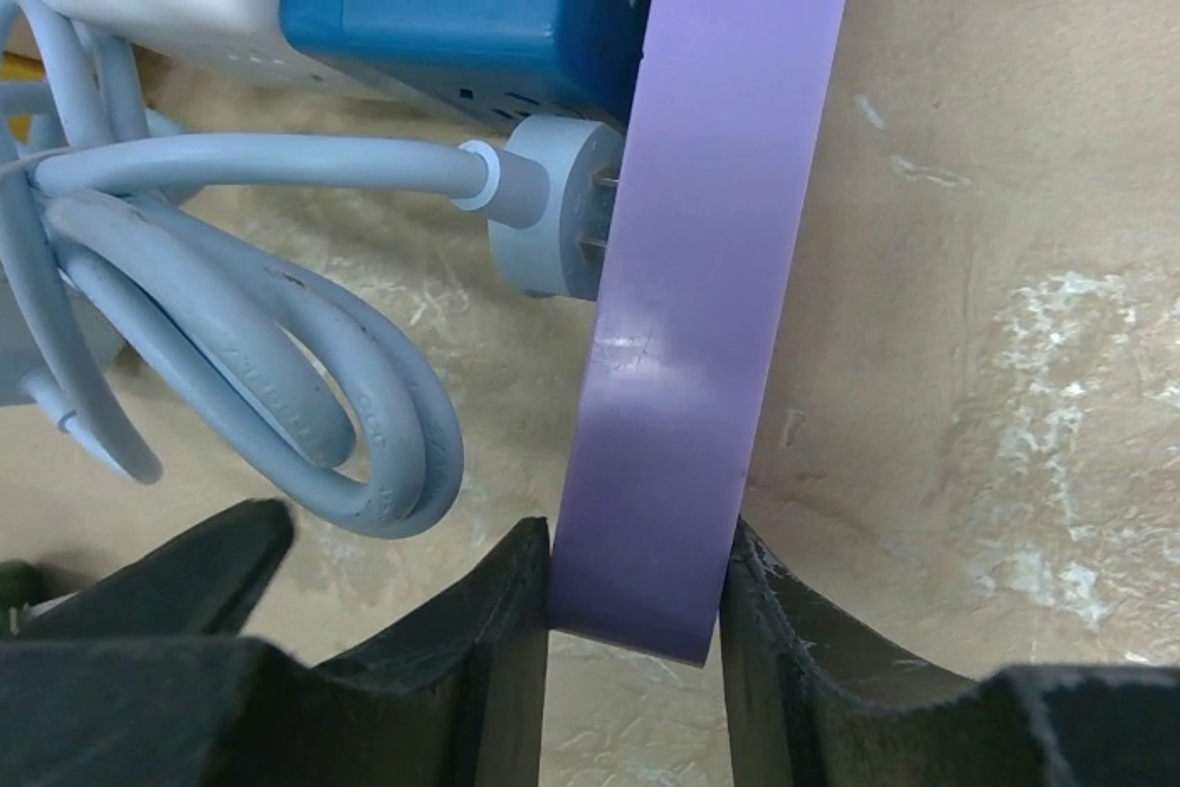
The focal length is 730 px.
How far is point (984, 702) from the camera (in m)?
0.04
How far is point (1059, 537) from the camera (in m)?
0.16
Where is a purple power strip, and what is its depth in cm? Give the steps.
Location: (735, 74)
Edge pixels: (600, 298), (776, 333)
Size in the image = √((776 − 600)² + (333 − 298)²) = 179 px
Real size ≈ 3.0 cm
Distance = focal length × real size / size in the image = 730 × 3.0 / 179 = 12.2 cm
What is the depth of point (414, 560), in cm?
21.7
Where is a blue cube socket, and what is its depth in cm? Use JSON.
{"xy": [511, 59], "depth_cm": 11.9}
